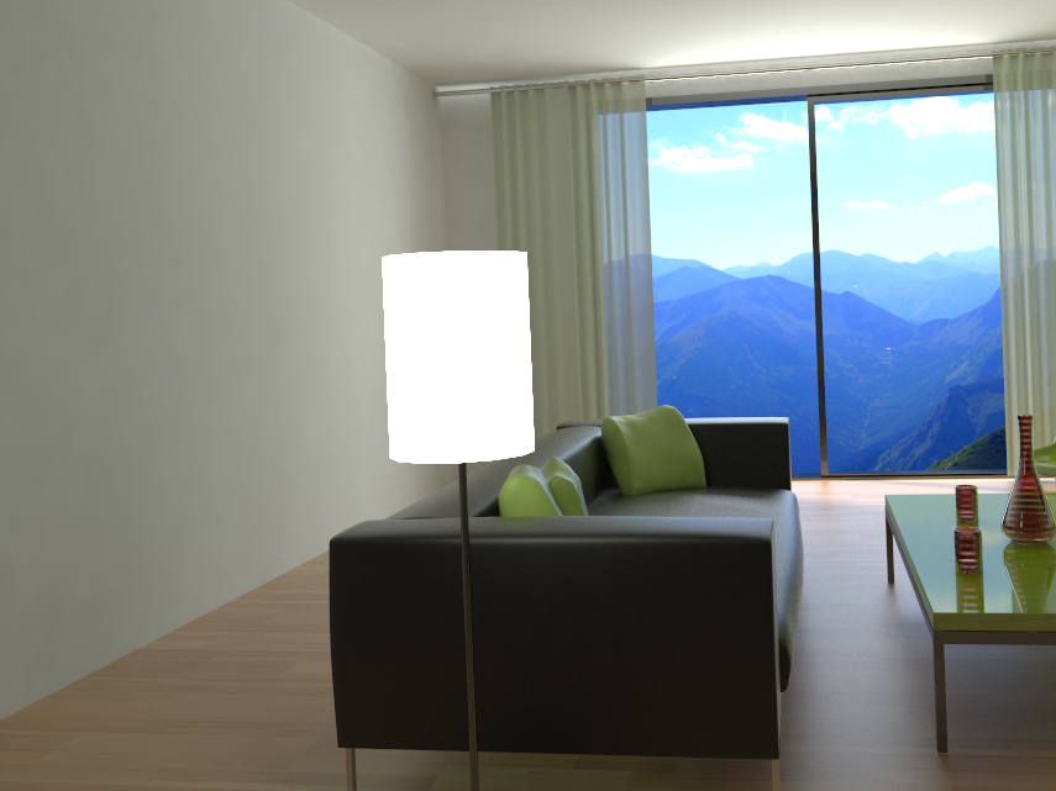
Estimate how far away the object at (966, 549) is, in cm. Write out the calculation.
Edges: (967, 528), (968, 575)
Actual size ≈ 13.3 cm
Apparent size = √((968 - 967)² + (575 - 528)²) = 47 px
Focal length ≈ 1100 px
Depth = focal length × actual size / apparent size = 1100 × 13.3 / 47 = 311.3 cm
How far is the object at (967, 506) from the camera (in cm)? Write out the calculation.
Edges: (966, 484), (967, 527)
Actual size ≈ 14.7 cm
Apparent size = √((967 - 966)² + (527 - 484)²) = 43 px
Depth = focal length × actual size / apparent size = 1100 × 14.7 / 43 = 376.0 cm
